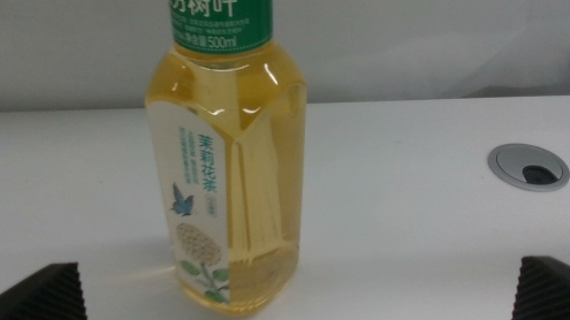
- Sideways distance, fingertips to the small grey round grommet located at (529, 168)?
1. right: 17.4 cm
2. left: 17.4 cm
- 1. right: 17.4 cm
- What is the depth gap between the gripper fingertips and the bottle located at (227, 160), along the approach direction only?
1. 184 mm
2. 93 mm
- 2. 93 mm
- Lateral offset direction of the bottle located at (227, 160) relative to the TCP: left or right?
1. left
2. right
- 1. left
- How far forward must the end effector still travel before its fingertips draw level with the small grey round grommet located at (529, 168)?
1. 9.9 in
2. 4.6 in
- 1. 9.9 in
